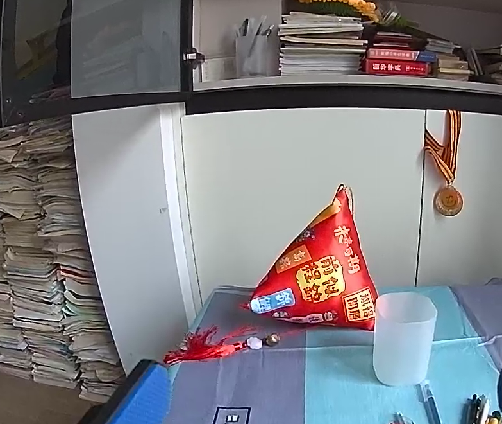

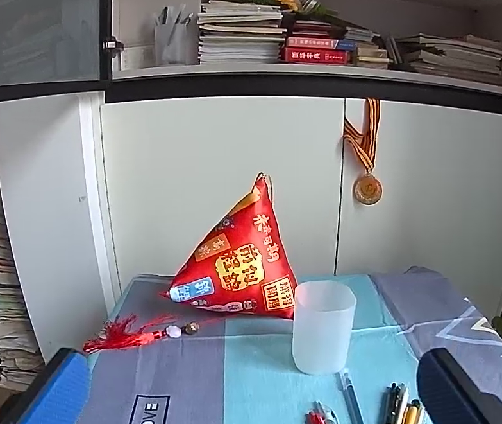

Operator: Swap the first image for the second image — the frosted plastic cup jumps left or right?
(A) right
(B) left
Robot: (B)
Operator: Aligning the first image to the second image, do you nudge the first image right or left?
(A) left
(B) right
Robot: (A)
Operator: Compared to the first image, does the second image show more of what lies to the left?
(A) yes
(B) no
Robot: (B)
